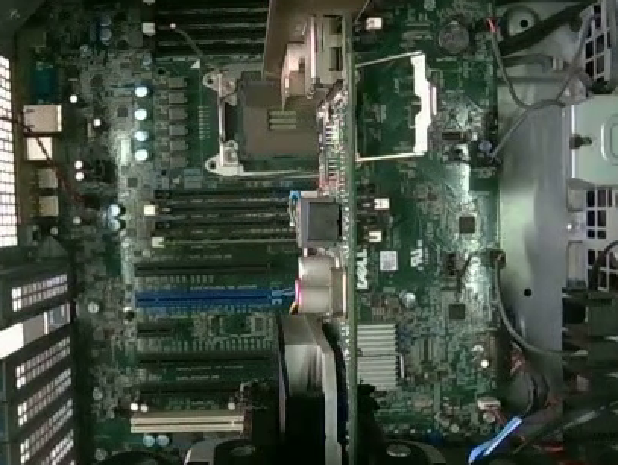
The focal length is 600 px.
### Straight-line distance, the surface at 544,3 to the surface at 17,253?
around 38.6 centimetres

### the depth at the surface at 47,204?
around 37.2 centimetres

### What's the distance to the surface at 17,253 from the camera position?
around 34.8 centimetres

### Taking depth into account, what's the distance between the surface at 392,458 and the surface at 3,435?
around 24.8 centimetres

